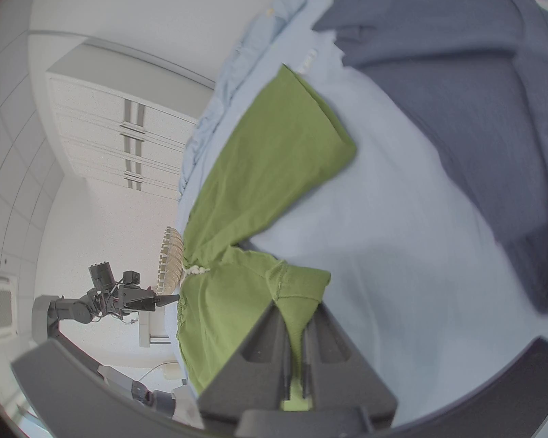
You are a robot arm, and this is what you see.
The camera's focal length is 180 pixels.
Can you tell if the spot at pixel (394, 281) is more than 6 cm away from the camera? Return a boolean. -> true
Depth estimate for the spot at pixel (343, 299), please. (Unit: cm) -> 10.0
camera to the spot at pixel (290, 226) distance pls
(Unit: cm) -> 15.5
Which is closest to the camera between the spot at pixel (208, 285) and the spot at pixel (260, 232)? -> spot at pixel (260, 232)
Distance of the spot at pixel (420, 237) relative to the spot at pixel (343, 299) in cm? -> 5.9
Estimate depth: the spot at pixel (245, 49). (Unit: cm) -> 42.2
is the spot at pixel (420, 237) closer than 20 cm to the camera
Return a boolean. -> true
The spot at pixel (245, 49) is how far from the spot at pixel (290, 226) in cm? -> 62.3
